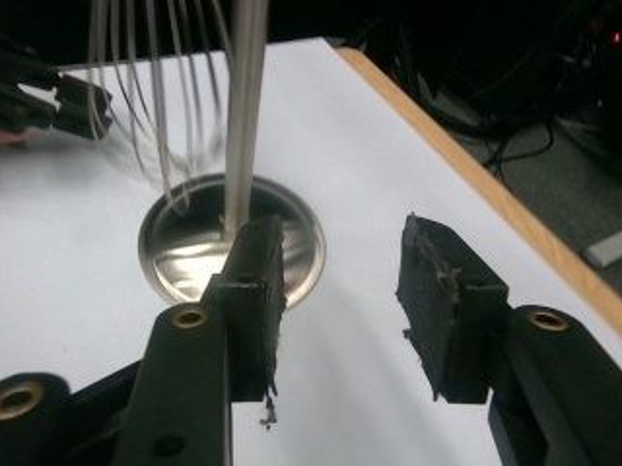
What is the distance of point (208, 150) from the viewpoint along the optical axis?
395 millimetres

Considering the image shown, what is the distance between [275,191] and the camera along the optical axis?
14.54 inches

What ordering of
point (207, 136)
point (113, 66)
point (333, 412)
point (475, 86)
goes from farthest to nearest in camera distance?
1. point (475, 86)
2. point (113, 66)
3. point (207, 136)
4. point (333, 412)

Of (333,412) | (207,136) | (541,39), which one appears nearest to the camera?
(333,412)

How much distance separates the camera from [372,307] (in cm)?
32.4

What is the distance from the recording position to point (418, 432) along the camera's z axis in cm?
27.3

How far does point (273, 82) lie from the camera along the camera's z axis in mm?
480

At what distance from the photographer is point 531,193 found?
146.5cm

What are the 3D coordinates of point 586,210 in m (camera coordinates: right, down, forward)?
(0.939, -0.077, 1.457)

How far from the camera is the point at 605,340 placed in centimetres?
34.4

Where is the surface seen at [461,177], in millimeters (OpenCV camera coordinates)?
(154, -57, 436)

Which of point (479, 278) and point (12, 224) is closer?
point (479, 278)

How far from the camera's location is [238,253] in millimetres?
88

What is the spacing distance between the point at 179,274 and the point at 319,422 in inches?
5.54

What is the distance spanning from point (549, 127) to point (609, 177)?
11.99 inches

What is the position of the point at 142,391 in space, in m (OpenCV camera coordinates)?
(-0.022, 0.021, 0.055)

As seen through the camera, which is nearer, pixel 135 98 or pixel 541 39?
pixel 135 98

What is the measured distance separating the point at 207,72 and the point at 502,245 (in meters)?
0.358

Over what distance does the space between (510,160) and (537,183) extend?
12.9cm

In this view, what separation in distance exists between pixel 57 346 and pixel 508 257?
0.361 metres

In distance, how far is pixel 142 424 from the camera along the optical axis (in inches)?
1.98

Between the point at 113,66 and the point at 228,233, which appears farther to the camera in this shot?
the point at 113,66

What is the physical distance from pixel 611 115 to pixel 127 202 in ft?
6.172
